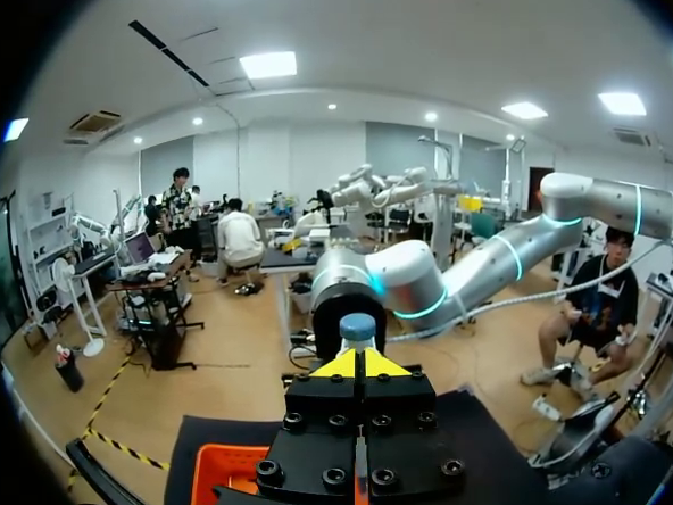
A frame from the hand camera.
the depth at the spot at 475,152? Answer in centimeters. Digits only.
497.3
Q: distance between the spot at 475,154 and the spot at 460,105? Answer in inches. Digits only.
93.6
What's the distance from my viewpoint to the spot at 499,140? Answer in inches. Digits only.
180.4
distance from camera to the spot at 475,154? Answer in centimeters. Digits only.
497.8
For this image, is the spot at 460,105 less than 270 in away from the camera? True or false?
true
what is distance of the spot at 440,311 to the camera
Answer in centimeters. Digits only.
35.8
